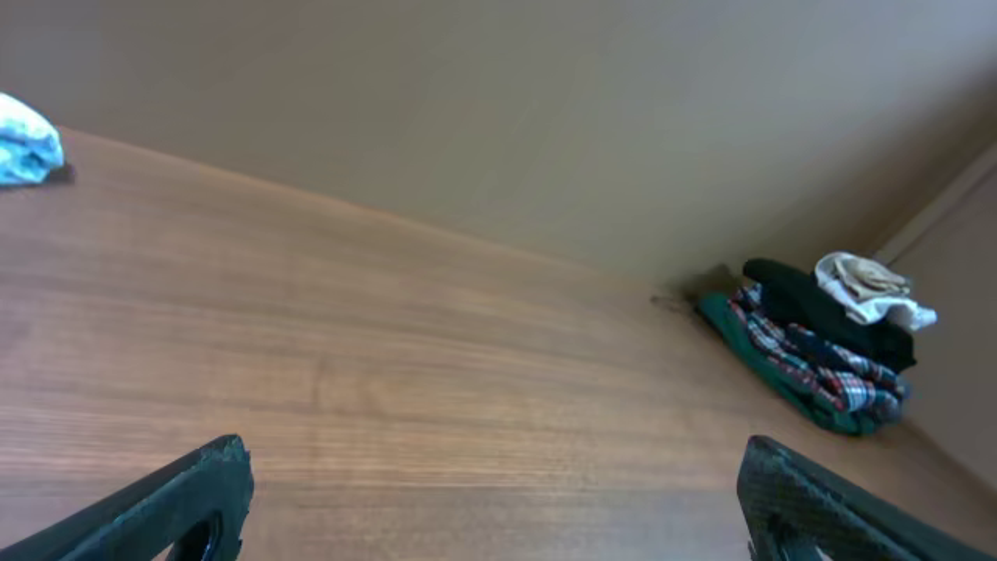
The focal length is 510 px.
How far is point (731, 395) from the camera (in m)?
0.615
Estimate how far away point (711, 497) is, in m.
0.427
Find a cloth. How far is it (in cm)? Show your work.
Location: (28, 134)
Opposite edges: (31, 109), (31, 183)
Apparent size = 183 − 109 = 74 px
True size ≈ 6.0 cm
Depth = focal length × true size / apparent size = 510 × 6.0 / 74 = 41.4 cm
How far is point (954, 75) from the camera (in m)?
0.732
